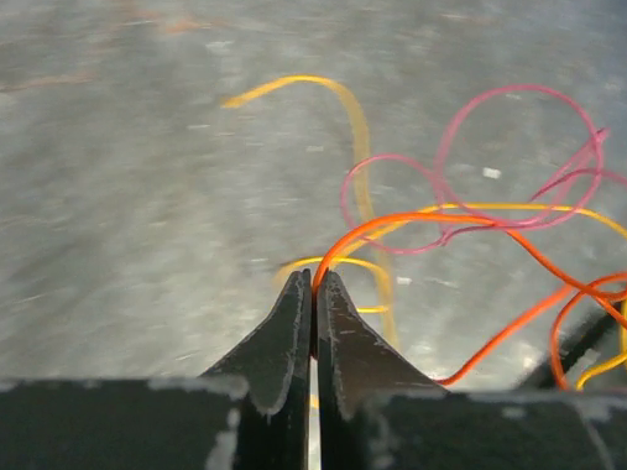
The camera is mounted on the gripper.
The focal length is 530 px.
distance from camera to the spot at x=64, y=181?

It's 21.6 centimeters away.

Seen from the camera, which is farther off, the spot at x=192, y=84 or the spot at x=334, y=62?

the spot at x=334, y=62

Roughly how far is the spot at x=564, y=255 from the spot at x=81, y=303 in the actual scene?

Approximately 33.5 centimeters.

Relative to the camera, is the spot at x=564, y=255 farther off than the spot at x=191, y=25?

yes

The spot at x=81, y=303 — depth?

It's roughly 22.3 centimeters from the lens.

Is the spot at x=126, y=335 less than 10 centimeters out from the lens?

no

